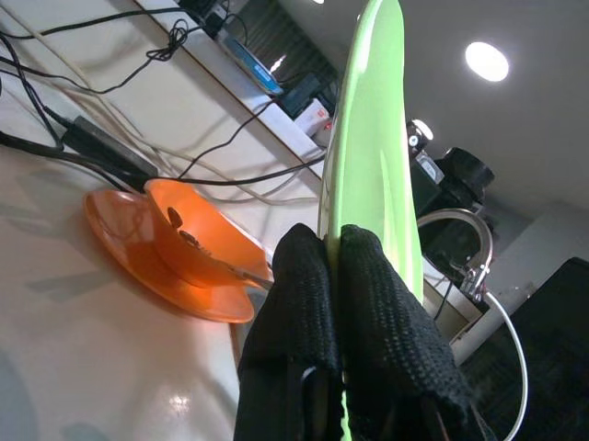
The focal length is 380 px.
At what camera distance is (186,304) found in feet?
1.232

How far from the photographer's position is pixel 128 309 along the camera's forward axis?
31.3 centimetres

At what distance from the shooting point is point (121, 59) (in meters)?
0.533

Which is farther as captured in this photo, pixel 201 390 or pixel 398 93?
pixel 201 390

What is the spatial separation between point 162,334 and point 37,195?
181mm

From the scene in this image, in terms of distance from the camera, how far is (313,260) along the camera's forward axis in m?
0.076

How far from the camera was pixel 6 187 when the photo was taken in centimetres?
32.5

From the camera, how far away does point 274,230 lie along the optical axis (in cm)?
70.9

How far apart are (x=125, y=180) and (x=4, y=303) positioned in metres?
0.310

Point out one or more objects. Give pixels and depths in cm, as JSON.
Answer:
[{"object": "orange bowl", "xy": [190, 243], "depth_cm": 36.2}, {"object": "orange plate", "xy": [121, 234], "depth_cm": 38.7}]

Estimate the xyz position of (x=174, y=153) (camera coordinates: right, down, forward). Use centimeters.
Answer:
(-19.4, -11.1, 58.4)

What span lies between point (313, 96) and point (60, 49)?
0.393 m

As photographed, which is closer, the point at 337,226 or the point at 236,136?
the point at 337,226

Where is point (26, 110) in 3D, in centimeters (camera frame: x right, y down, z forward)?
(-34.8, -14.6, 47.1)

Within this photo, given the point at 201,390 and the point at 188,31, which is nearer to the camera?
the point at 201,390

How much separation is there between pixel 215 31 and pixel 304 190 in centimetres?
30.2

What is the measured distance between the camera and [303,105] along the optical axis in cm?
67.3

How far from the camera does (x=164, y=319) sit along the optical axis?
0.339m
